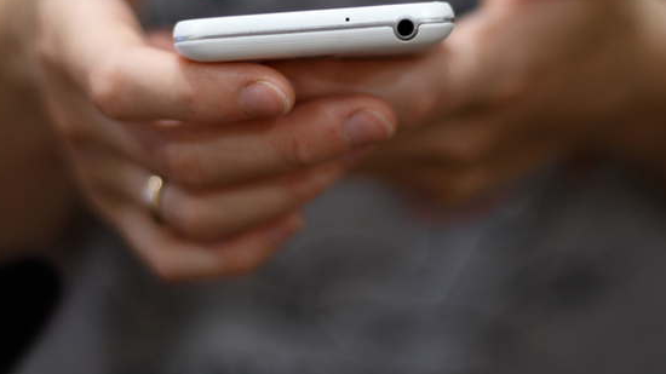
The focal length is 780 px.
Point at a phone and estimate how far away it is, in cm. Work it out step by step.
Position in the image: (315, 32)
Endpoints: (177, 41), (451, 24)
Size in the image = sqrt((451 - 177)**2 + (41 - 24)**2) = 275 px
True size ~ 6.6 cm
Distance from the camera = focal length * true size / size in the image = 780 * 6.6 / 275 = 18.7 cm
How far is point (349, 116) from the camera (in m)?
0.203
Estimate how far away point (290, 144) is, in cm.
20.3
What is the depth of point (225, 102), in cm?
19.2
